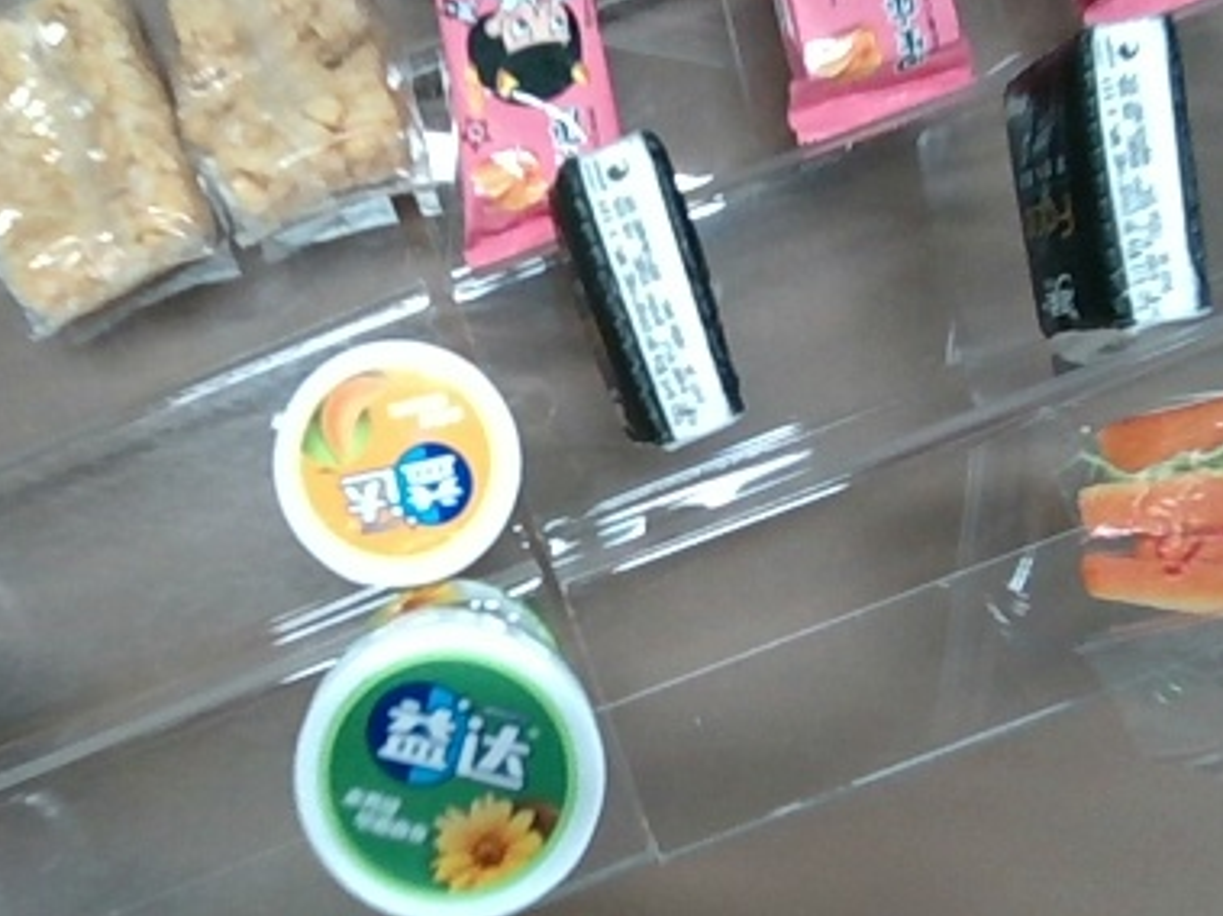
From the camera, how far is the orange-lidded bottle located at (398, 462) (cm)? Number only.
27
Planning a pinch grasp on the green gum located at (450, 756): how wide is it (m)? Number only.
0.06
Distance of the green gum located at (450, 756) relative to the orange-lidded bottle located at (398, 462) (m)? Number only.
0.08
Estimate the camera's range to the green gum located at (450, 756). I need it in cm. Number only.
22
